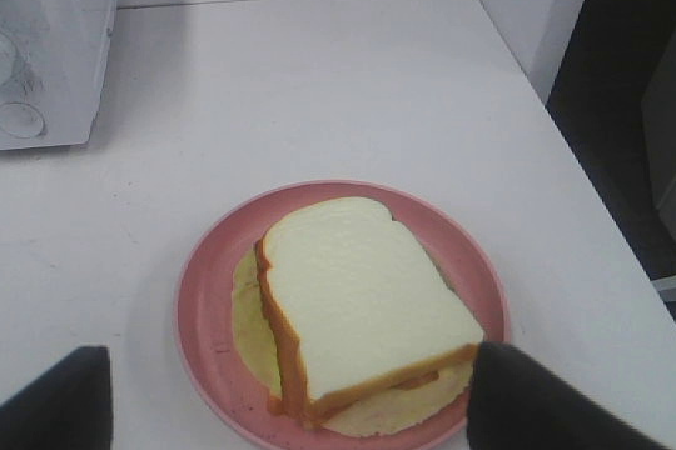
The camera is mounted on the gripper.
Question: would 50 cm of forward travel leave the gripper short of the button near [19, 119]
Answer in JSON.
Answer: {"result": false}

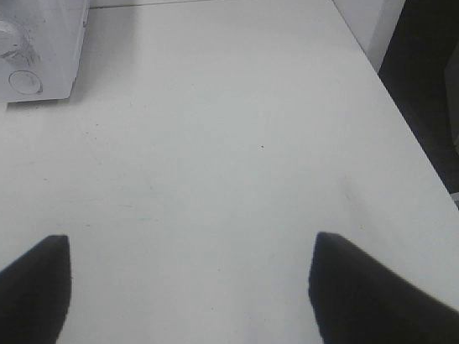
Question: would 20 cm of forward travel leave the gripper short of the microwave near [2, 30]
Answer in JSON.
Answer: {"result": true}

